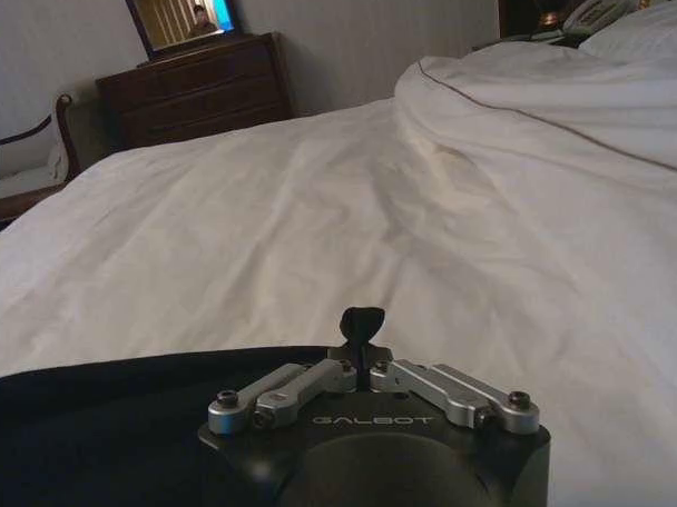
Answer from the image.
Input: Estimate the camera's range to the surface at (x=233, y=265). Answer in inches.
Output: 23.1 inches
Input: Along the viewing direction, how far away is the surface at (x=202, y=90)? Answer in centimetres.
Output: 273.3 centimetres
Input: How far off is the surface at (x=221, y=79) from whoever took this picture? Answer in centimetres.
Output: 271.0 centimetres
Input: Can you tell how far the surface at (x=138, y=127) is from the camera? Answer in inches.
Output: 111.3 inches
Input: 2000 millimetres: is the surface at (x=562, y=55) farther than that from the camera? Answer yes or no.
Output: no
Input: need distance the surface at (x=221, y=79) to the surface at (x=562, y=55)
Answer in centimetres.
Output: 219.8 centimetres
